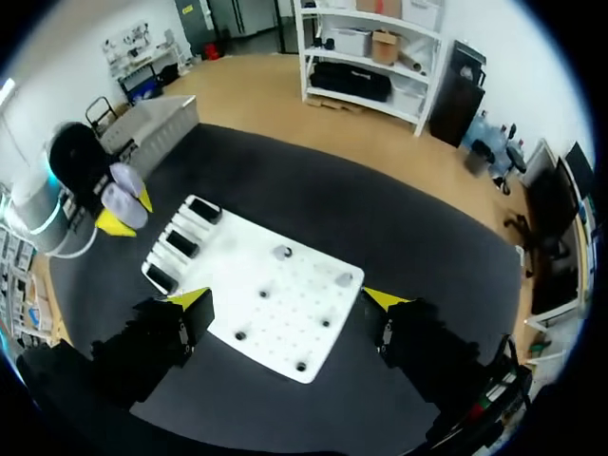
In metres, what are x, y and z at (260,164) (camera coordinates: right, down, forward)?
(-0.056, -0.100, 0.343)

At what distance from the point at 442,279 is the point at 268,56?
4069 mm

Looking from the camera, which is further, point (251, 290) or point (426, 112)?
point (426, 112)

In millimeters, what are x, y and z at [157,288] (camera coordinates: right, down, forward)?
(-207, 102, 245)

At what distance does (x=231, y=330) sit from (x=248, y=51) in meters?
4.57

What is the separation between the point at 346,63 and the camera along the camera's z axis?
59.25 inches

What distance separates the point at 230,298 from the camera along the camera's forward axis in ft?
0.76

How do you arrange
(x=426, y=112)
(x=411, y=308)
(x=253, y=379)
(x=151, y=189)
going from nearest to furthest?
(x=411, y=308)
(x=253, y=379)
(x=151, y=189)
(x=426, y=112)

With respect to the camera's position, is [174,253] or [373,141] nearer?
[174,253]

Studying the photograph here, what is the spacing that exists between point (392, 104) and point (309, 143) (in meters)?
0.88

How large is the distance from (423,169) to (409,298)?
4.702 ft

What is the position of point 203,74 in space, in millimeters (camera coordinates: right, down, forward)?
(-1621, -2689, 2680)

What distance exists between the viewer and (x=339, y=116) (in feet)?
5.25

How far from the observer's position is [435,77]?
913 millimetres

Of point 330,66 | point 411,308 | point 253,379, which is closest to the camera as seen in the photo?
point 411,308

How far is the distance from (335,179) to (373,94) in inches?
66.00

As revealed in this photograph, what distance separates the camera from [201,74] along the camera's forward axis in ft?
8.86

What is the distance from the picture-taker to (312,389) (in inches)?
6.94

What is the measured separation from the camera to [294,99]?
1.80 meters

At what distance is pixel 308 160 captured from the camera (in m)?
0.34

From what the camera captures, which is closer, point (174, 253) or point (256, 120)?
point (174, 253)

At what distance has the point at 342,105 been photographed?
1632 millimetres

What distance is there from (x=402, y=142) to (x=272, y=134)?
1090 mm
